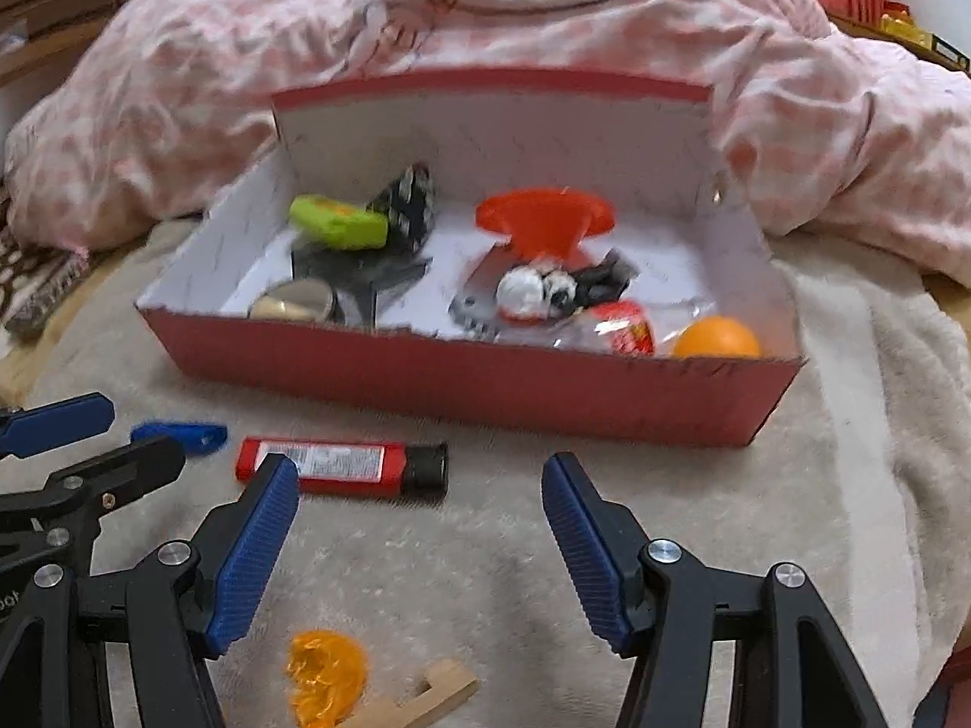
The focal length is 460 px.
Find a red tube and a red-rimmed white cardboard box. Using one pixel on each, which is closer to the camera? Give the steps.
Red tube: at (328, 468), depth ~ 16.1 cm
Red-rimmed white cardboard box: at (620, 138), depth ~ 23.2 cm
Comparison: 16.1 < 23.2
Closer to the camera: red tube
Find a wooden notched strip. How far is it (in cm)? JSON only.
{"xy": [382, 723], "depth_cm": 9.2}
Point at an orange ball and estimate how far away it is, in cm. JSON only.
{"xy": [712, 335], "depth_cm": 14.7}
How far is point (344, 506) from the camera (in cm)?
16.0
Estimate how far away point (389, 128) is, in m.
0.269
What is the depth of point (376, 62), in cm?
30.9
